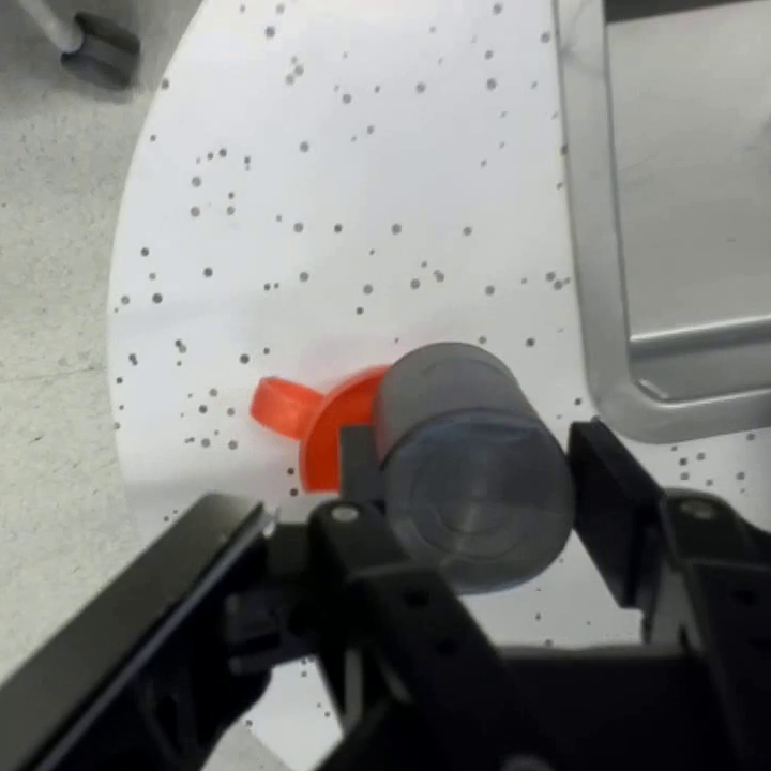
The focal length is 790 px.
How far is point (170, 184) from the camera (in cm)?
25.3
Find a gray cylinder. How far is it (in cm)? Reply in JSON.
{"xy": [475, 467], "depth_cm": 15.1}
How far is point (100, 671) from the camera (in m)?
0.08
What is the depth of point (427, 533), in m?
0.15
